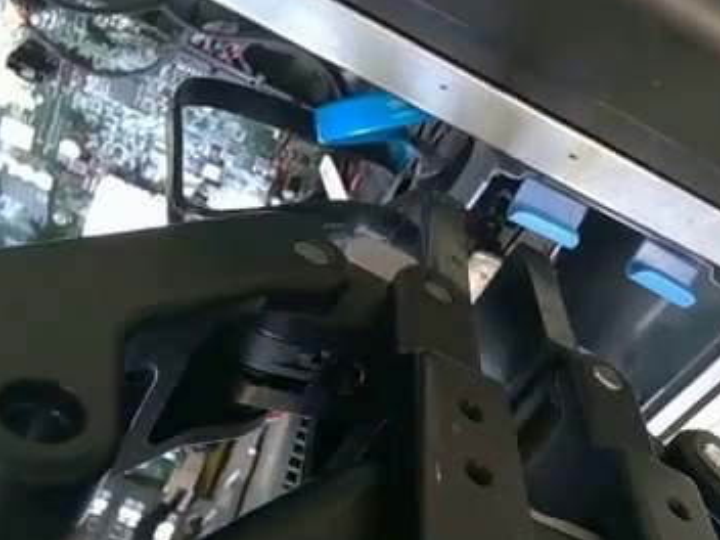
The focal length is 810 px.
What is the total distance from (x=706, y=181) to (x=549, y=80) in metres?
0.037

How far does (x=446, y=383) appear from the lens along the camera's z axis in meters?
0.097

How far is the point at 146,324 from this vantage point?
9.0cm

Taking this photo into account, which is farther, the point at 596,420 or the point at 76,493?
the point at 596,420

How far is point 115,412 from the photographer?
3.00 inches

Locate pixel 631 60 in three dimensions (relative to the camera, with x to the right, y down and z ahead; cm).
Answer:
(4.8, -3.7, 13.9)

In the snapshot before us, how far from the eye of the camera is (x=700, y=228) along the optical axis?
0.157 metres

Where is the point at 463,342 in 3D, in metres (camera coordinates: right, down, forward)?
(0.014, 0.010, 0.110)

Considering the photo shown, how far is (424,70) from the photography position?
5.81 inches

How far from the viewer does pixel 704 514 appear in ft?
0.307

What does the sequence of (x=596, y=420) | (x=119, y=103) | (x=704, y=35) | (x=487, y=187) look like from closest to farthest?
(x=596, y=420)
(x=704, y=35)
(x=487, y=187)
(x=119, y=103)

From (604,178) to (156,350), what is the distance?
96mm

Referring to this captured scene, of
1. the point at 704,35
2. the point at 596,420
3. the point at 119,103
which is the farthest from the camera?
the point at 119,103

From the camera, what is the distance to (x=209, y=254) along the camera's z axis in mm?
104

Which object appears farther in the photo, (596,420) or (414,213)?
(414,213)

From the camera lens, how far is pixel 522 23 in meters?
0.138

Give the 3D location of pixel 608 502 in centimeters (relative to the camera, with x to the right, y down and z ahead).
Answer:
(3.0, 2.9, 9.6)

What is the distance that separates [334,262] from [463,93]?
2.02 inches

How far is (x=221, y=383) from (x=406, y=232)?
5.0 cm

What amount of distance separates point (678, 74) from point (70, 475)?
11.9cm

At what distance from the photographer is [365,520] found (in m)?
0.083

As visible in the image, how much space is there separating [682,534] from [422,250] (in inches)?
2.65

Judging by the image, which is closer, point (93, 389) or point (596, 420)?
point (93, 389)
